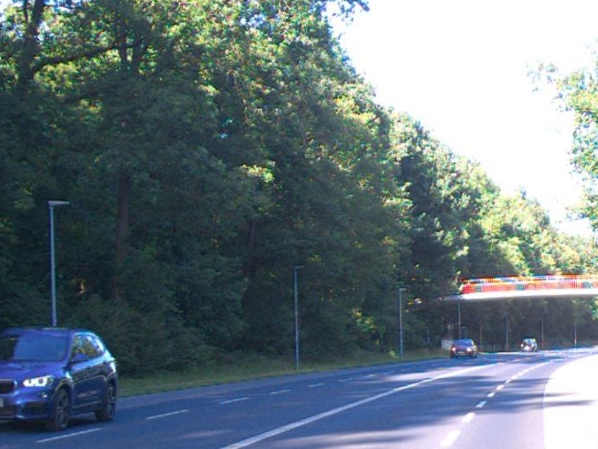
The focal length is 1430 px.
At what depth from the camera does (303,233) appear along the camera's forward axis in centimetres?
7912

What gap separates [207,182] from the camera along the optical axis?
4872cm

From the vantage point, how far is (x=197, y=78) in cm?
5921

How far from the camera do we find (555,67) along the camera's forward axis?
59860mm

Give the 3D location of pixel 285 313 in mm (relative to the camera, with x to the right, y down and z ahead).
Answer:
(-716, 4640, 78614)

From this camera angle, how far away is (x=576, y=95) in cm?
5809

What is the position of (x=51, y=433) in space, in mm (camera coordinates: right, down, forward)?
(-3943, 3218, 23771)

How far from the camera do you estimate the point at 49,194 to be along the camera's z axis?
5247 cm

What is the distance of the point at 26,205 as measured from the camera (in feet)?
152

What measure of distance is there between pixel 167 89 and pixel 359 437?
2818 cm

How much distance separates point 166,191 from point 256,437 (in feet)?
91.5

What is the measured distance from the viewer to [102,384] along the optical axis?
2605 cm

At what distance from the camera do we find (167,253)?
6816 cm

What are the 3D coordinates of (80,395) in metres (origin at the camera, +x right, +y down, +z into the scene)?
(-3.67, 2.79, 25.10)

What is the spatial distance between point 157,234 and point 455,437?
154ft
